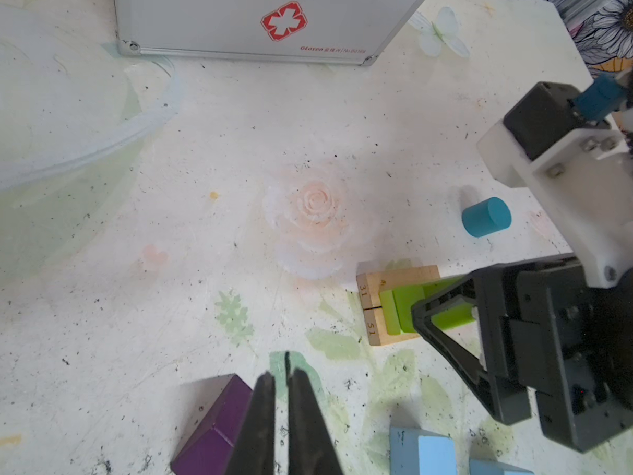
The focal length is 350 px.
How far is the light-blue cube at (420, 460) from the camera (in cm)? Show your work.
Real size ≈ 4.2 cm
Opposite edges: (390, 460), (455, 461)
Size in pixels = √((455 - 390)² + (461 - 460)²) = 65 px
Depth = focal length × real size / size in pixels = 350 × 4.2 / 65 = 22.6 cm
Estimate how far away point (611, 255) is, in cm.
15.0
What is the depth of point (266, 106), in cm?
31.4
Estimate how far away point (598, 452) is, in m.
0.318
